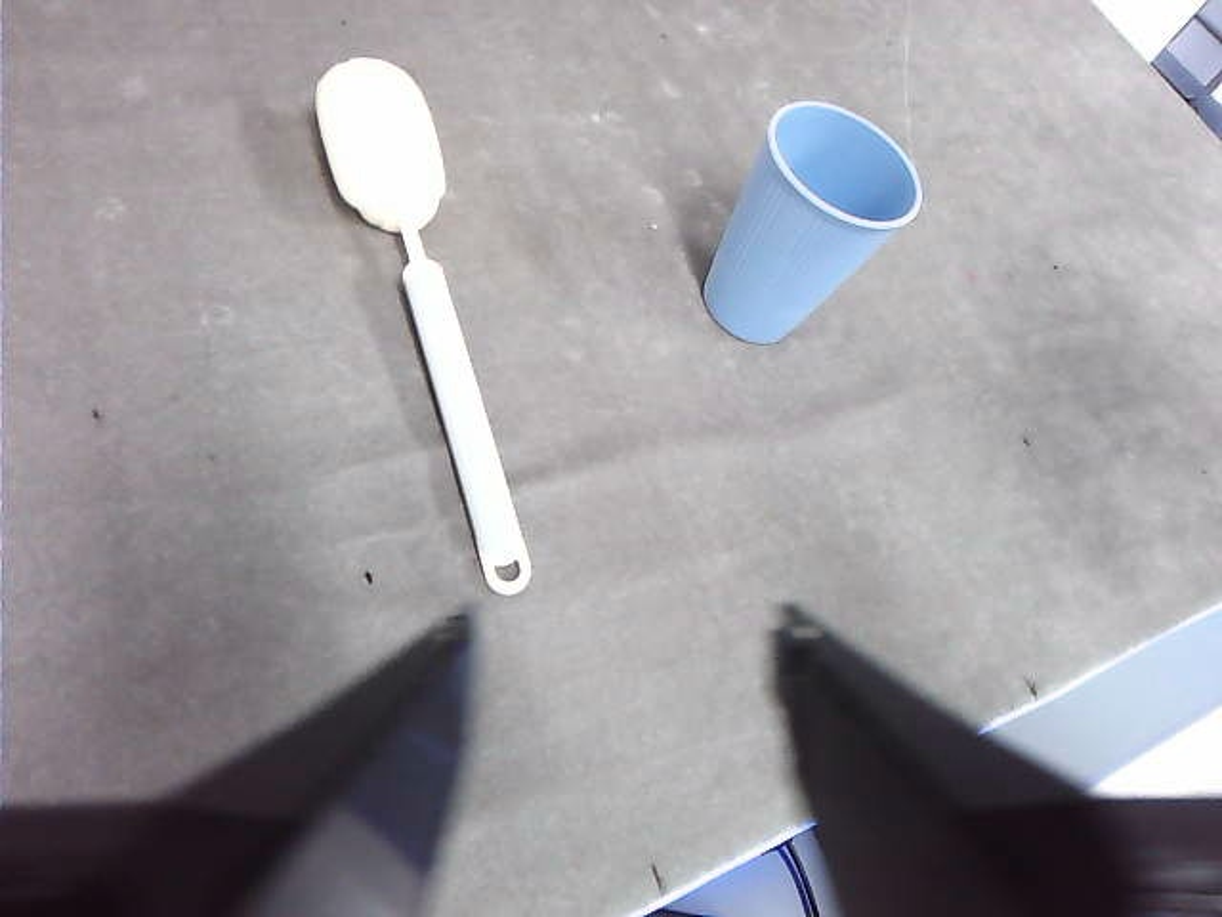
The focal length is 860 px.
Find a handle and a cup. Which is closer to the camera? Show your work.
Handle: pixel (472, 447), depth: about 37.0 cm
Cup: pixel (787, 234), depth: about 40.9 cm
Depths: 37.0 < 40.9
Answer: handle
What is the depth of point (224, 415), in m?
0.357
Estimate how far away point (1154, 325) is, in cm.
63.3
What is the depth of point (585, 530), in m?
0.388
